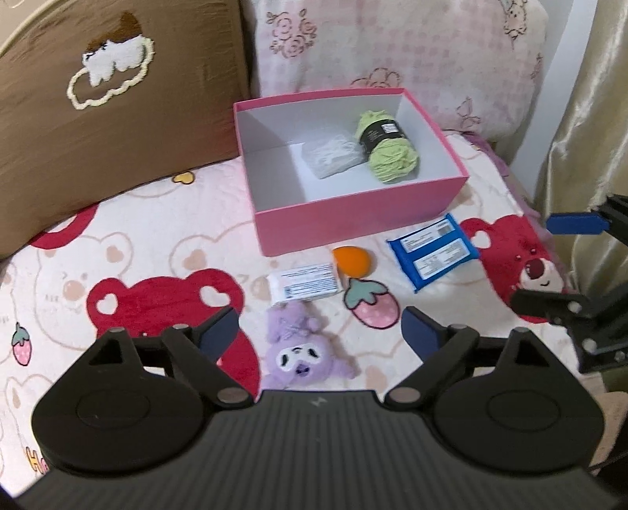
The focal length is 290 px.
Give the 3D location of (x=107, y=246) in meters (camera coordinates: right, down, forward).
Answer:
(-0.323, 0.008, 0.369)

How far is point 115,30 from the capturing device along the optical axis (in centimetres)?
24.1

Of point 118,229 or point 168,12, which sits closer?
point 168,12

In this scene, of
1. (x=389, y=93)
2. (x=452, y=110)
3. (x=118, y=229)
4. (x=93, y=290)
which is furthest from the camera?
(x=452, y=110)

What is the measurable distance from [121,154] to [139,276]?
186 millimetres

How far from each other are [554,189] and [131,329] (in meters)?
0.92

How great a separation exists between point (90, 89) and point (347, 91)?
0.39 m

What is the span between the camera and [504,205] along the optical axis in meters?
0.45

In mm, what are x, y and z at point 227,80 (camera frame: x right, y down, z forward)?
(-125, -227, 353)

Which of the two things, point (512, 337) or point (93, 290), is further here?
point (93, 290)

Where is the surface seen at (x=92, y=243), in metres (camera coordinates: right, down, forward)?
(-0.359, 0.003, 0.368)

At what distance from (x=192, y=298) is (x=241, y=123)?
0.26 metres

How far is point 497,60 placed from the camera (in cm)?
39.8

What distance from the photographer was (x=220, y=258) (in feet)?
1.25

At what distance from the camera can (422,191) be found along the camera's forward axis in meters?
0.34

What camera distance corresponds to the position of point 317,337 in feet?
1.04

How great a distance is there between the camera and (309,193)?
0.44 metres

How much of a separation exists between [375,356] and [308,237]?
0.559 ft

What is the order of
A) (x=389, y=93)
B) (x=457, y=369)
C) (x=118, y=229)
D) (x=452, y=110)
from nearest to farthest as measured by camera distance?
(x=457, y=369)
(x=118, y=229)
(x=389, y=93)
(x=452, y=110)

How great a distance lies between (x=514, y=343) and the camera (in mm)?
71

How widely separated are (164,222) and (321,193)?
0.24 metres

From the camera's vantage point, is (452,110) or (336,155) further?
(452,110)

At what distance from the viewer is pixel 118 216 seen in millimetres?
393
